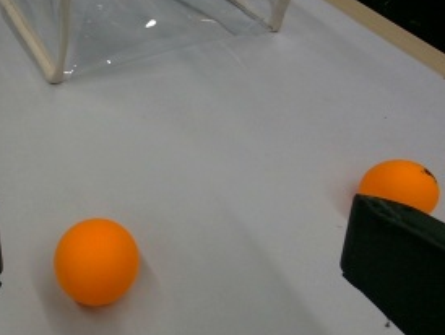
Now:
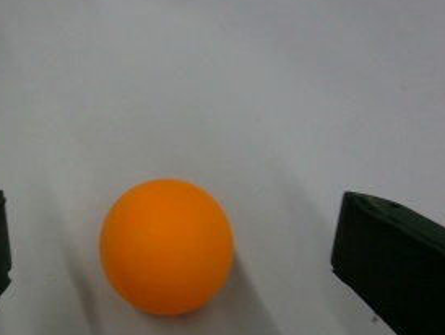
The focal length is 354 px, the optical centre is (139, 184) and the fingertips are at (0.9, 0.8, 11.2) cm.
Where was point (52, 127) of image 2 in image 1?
[21, 188]
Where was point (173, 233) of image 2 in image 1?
[98, 249]
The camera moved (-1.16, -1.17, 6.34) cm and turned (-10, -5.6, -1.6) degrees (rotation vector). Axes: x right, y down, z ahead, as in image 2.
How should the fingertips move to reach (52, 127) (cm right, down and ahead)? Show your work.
Same point in image 1: (21, 188)
Lens distortion: small
With the camera's turn undone = (21, 188) rotated by (10, 5.6, 1.6) degrees = (58, 124)
Parallax in x = 58 − 52 = 6 px, too small to triangulate
Estimated depth ≈ 14.6 cm
Right of the camera = (x − centre x) × depth / focal length = (52 − 139) × 14.6 / 354 = -3.6 cm
Down from the camera = (y − centre y) × depth / focal length = (127 − 184) × 14.6 / 354 = -2.4 cm
From the fingertips = (right, down, depth) − fingertips = (-3.6, -2.4, 14.6) − (0.9, 0.8, 11.2) = (-4.5, -3.2, 3.4) cm
Is that point where the fingertips would close? no
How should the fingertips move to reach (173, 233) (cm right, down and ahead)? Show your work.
Same point in image 1: (98, 249)
Lens distortion: small
With the camera's turn undone = (98, 249) rotated by (10, 5.6, 1.6) degrees = (132, 186)
Parallax in y = 186 − 233 = -47 px
Pixels from centre = 186 − 184 = 2 px
Depth = (focal length × move down − pixels from centre × move ahead) / parallax = (354 × (-1.17) − 2 × 6.34) / (-47) = (-414.18 − 12.68) / (-47) = -426.86 / (-47) = 9.1 cm
Right of the camera = (x − centre x) × depth / focal length = (173 − 139) × 9.1 / 354 = 0.9 cm
Down from the camera = (y − centre y) × depth / focal length = (233 − 184) × 9.1 / 354 = 1.3 cm
From the fingertips = (right, down, depth) − fingertips = (0.9, 1.3, 9.1) − (0.9, 0.8, 11.2) = (0.0, 0.5, -2.1) cm
Is that point where the fingertips would close? yes
